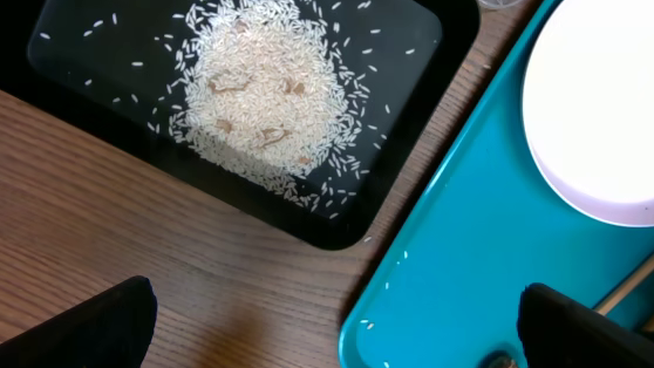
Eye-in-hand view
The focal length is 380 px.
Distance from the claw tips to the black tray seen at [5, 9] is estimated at 27.8 centimeters.
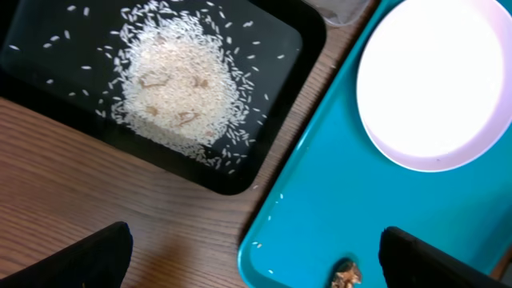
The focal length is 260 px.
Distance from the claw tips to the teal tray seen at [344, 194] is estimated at 23.0 centimeters.
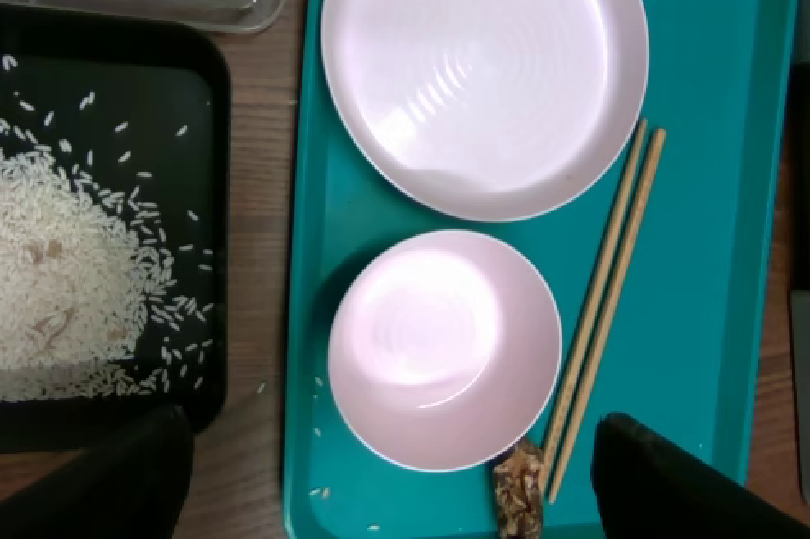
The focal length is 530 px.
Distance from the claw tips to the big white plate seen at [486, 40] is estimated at 25.4 centimeters.
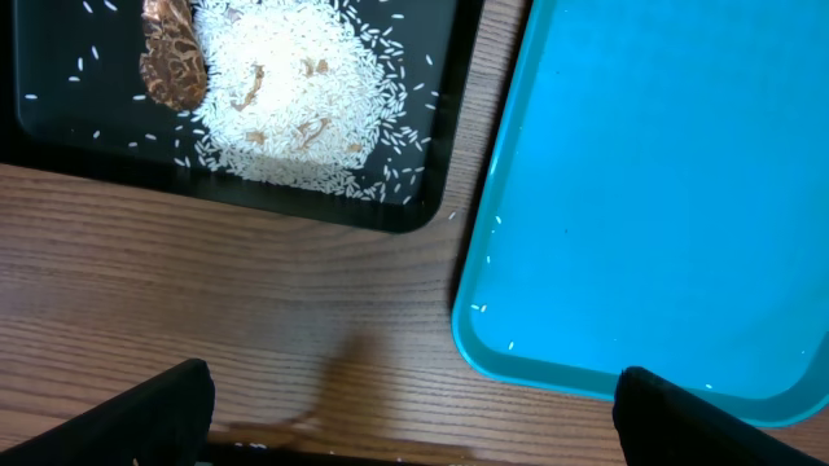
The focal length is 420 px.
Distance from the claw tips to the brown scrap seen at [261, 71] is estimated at 22.2 centimeters.
